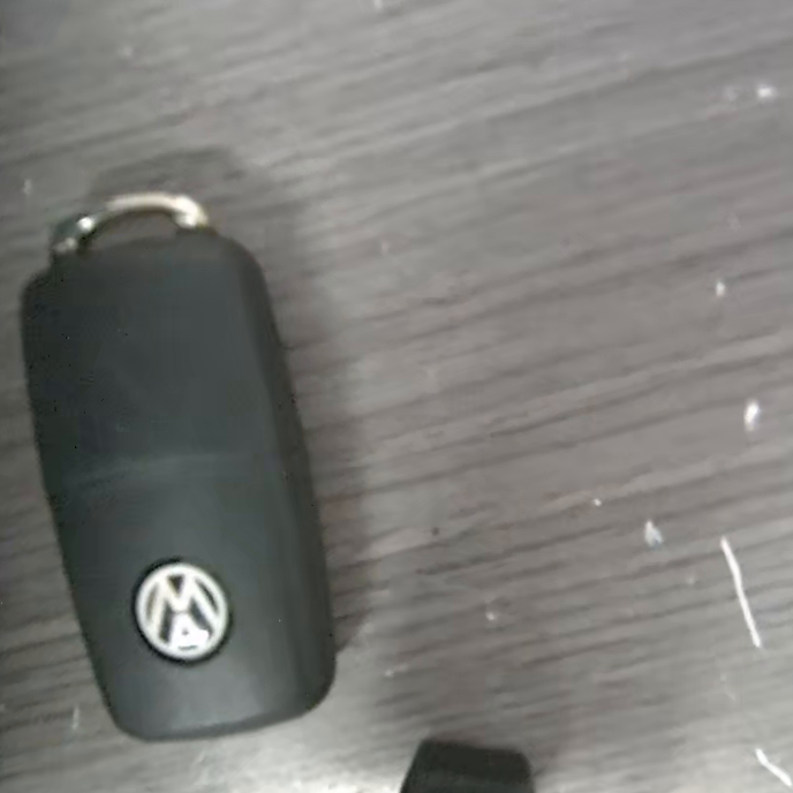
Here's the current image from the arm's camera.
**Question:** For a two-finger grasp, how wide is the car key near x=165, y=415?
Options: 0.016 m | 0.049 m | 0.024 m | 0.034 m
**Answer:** 0.034 m

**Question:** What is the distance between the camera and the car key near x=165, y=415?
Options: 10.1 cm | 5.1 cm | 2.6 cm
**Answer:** 10.1 cm

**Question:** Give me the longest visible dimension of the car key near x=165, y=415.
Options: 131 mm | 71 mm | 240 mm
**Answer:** 71 mm

